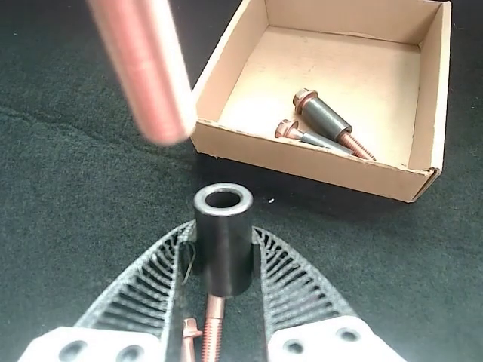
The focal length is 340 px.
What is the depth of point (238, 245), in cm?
11.4
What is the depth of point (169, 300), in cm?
9.0
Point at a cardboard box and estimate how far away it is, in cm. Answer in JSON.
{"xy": [373, 56], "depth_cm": 28.3}
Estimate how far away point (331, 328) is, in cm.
7.8
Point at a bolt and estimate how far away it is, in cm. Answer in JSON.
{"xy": [190, 328], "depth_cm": 20.0}
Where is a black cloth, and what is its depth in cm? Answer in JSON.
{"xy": [91, 194], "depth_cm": 27.2}
